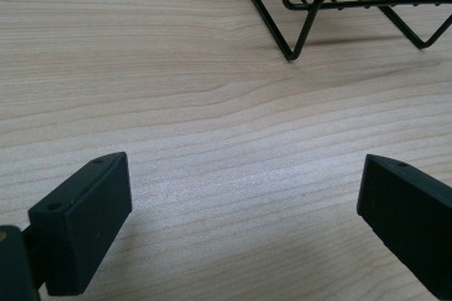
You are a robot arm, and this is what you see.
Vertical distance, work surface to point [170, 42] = 0.0 cm
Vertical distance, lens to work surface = 11.0 cm
